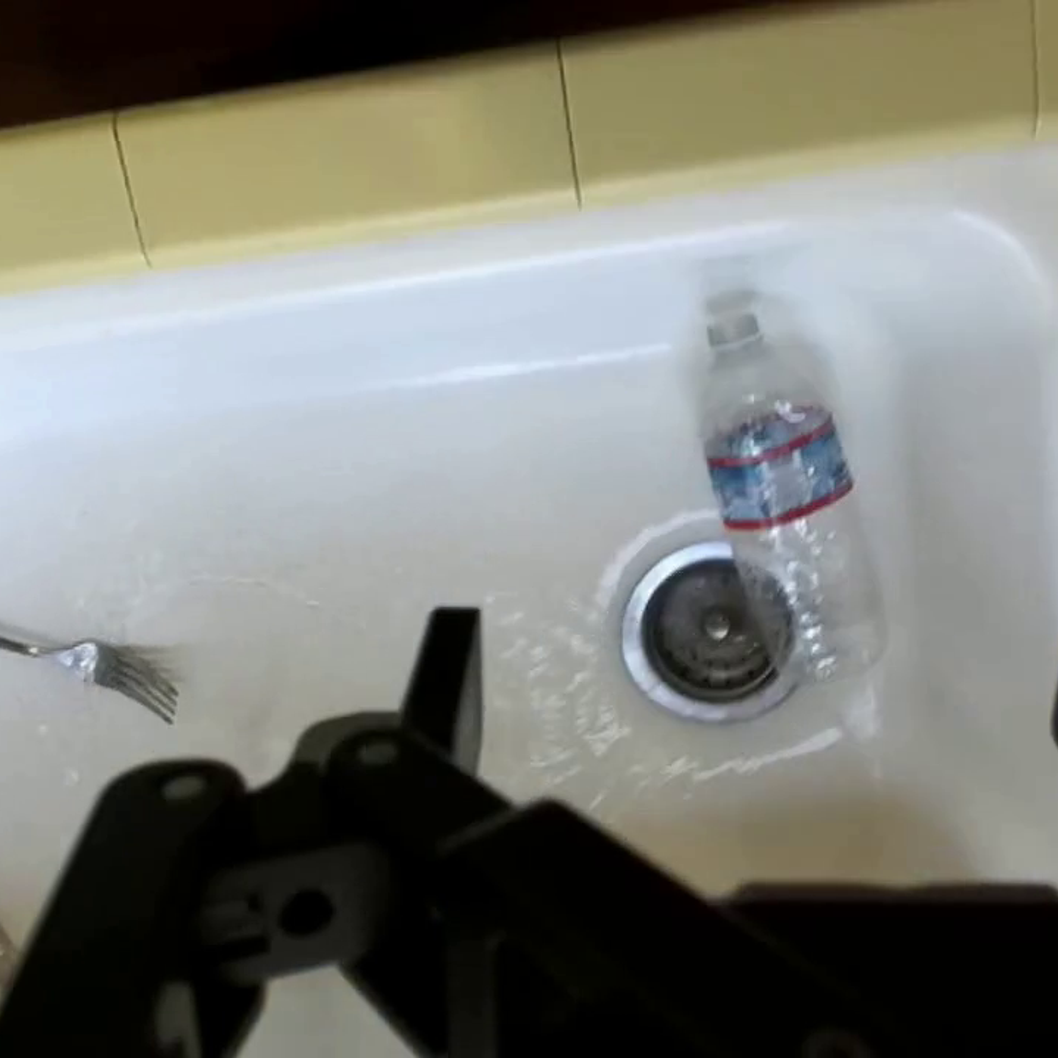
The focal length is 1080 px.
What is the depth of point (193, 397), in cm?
57.7
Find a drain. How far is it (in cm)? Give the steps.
Location: (701, 644)
Endpoints: (701, 543), (710, 722)
Size in pixels = √((710 - 701)² + (722 - 543)²) = 179 px
Actual size ≈ 10.8 cm
Distance from the camera = focal length · actual size / size in pixels = 1080 · 10.8 / 179 = 65.2 cm
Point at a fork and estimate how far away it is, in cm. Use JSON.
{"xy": [113, 666], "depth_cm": 62.8}
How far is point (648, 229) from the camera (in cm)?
39.8
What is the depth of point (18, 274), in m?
0.390
